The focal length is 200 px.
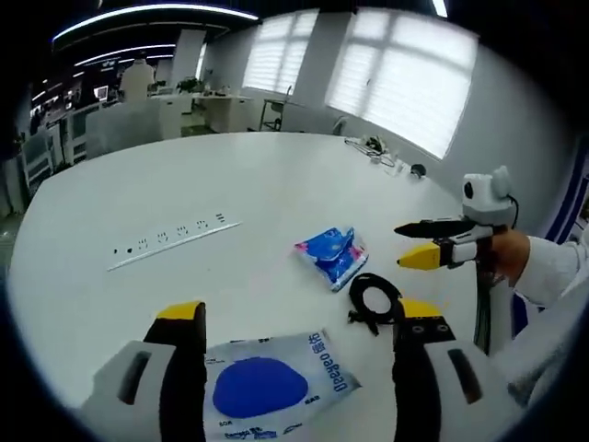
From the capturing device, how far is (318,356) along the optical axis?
0.20m

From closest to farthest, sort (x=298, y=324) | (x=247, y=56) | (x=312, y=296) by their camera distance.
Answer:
(x=298, y=324)
(x=312, y=296)
(x=247, y=56)

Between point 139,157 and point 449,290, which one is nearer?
point 449,290

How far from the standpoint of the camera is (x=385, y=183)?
2.693ft

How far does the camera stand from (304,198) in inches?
20.33

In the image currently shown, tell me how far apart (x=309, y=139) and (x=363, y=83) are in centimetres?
165.6

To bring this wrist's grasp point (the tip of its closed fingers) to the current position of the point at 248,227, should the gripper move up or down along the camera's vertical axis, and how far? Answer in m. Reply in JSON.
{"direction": "up", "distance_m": 0.034}

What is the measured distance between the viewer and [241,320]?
22.7 centimetres

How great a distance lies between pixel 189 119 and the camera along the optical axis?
146.14 inches

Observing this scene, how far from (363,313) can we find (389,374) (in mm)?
114

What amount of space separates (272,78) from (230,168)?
3.40 metres

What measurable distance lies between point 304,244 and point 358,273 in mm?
119

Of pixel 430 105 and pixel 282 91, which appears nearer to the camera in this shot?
pixel 430 105

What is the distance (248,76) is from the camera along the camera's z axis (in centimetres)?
327.1

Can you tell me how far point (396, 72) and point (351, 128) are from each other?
3.222ft

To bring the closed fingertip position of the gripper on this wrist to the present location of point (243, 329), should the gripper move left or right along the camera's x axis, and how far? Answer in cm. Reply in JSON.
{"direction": "left", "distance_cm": 7.2}

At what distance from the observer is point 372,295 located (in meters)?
0.32

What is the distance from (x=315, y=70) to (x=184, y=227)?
2973 millimetres

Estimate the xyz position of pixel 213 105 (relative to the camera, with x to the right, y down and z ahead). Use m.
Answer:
(-1.615, -2.136, 2.927)

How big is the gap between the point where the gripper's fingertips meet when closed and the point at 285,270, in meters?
0.20

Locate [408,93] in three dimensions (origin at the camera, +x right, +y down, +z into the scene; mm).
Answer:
(1216, -1418, 1594)

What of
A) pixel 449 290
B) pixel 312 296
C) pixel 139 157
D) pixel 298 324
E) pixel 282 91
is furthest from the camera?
pixel 282 91

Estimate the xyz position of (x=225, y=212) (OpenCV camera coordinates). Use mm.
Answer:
(-157, -15, 391)

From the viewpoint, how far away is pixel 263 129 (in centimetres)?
294.0

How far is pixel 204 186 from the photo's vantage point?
1.458ft

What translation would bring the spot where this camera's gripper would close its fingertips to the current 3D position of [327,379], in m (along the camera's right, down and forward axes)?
(0.036, 0.148, 0.054)

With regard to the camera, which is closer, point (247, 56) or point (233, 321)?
point (233, 321)
